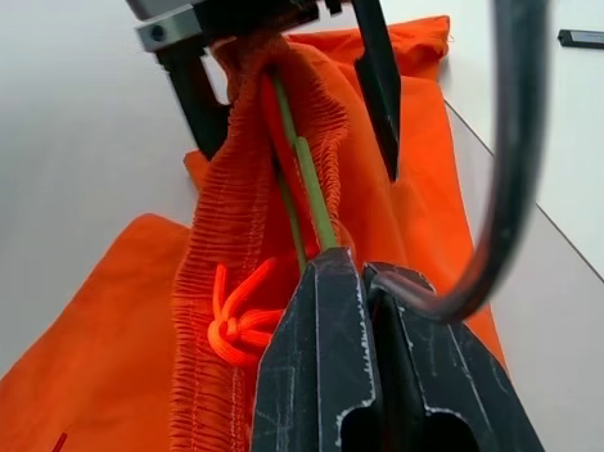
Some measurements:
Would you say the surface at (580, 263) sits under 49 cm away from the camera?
Yes.
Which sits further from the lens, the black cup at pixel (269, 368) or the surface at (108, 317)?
No black cup in view.
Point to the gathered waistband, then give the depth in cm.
(234, 253), 15.6 cm
